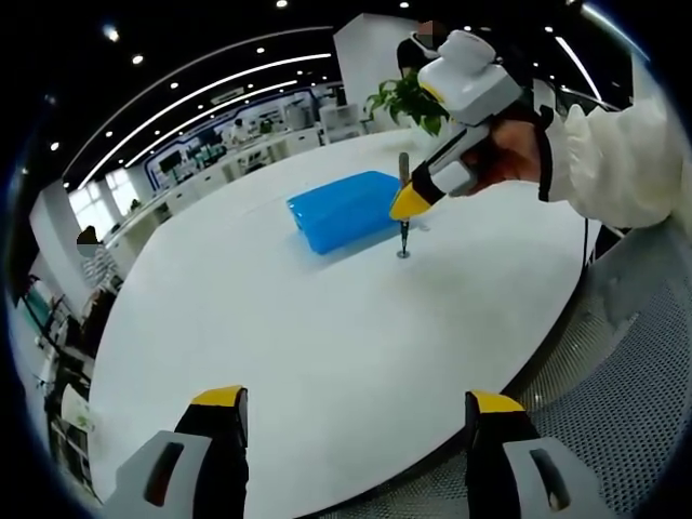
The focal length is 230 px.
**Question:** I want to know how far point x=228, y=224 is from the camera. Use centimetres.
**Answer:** 47.0 cm.

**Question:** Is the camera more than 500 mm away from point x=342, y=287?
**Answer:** No.

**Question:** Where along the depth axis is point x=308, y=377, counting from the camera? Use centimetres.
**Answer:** 18.2 cm.

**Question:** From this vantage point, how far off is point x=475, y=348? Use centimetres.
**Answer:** 17.4 cm.

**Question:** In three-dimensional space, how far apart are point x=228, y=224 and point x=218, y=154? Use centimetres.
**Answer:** 535.8 cm.

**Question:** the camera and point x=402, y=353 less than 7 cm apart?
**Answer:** No.

